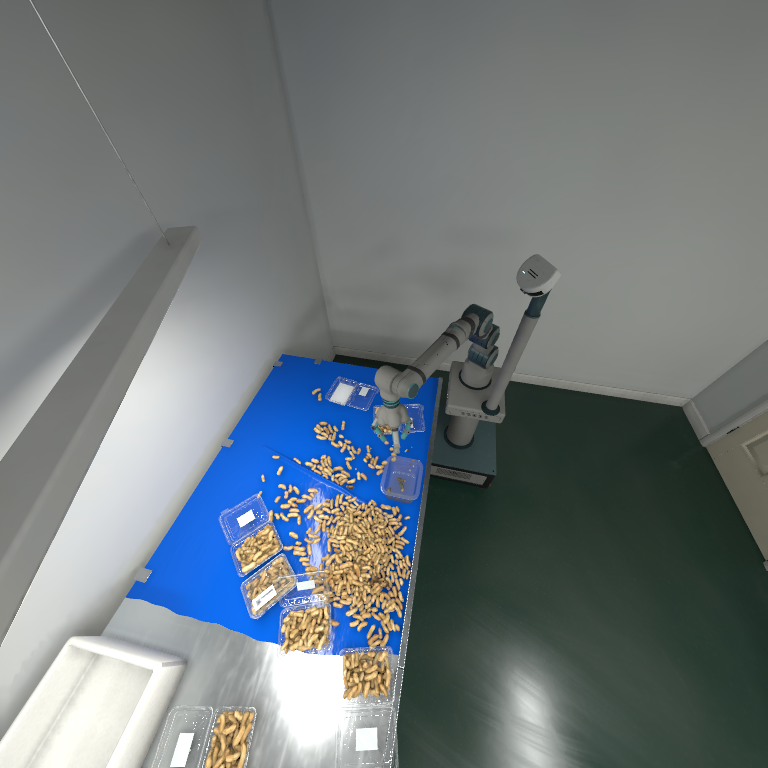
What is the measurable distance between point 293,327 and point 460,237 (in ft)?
4.20

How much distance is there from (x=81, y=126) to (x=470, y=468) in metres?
2.14

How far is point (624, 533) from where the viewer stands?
6.225 feet

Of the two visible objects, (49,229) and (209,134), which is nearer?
(49,229)

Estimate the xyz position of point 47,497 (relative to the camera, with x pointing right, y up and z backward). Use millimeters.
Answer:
(-382, -129, -334)

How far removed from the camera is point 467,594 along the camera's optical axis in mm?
1704

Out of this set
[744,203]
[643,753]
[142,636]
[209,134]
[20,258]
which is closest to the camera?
[20,258]

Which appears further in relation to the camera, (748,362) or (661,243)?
(748,362)

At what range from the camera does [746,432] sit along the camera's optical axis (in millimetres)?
2003

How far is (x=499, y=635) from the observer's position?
1585mm

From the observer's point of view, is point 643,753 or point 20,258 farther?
point 643,753

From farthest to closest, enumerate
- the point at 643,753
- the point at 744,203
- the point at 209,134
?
the point at 744,203 → the point at 643,753 → the point at 209,134

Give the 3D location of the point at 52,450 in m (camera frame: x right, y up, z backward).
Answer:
(-0.413, -0.083, -0.366)

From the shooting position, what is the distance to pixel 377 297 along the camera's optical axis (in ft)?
7.89

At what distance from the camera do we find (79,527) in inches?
36.78

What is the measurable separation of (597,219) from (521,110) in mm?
721

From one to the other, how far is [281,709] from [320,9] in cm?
269.8

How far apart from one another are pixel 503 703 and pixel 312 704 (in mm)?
1122

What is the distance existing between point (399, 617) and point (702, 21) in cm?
249.8

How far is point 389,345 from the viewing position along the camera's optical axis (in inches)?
109.35

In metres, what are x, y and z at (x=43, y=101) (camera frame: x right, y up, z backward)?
(-0.818, 0.679, -0.706)

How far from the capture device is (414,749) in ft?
4.38

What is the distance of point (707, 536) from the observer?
6.162 feet
